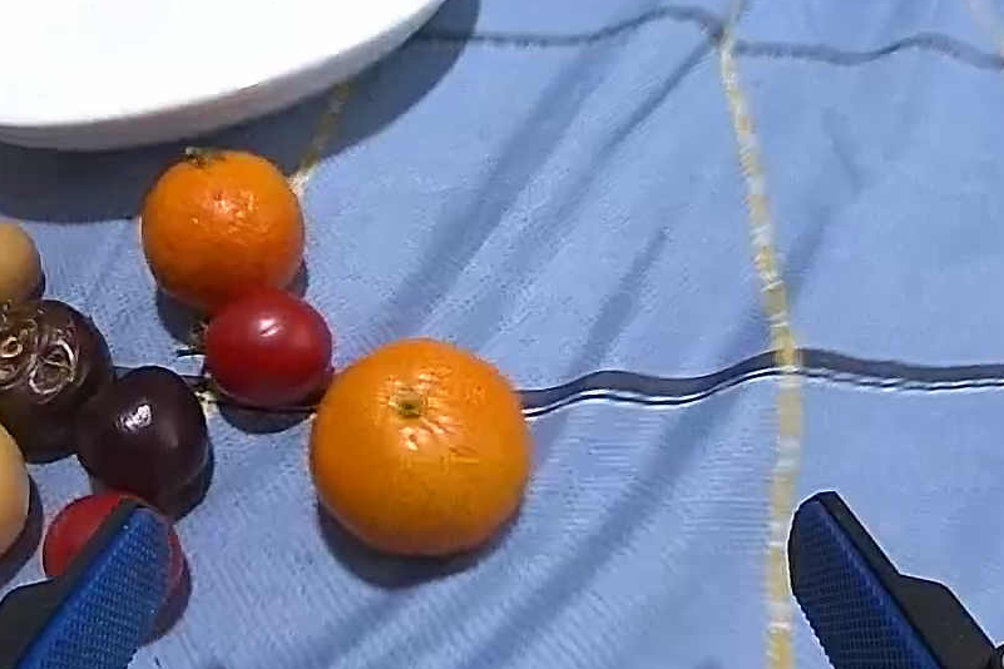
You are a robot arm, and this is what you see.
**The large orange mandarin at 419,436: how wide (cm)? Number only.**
4.5

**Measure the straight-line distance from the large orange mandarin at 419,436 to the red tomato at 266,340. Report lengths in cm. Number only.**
5.1

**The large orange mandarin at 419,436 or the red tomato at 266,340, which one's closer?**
large orange mandarin

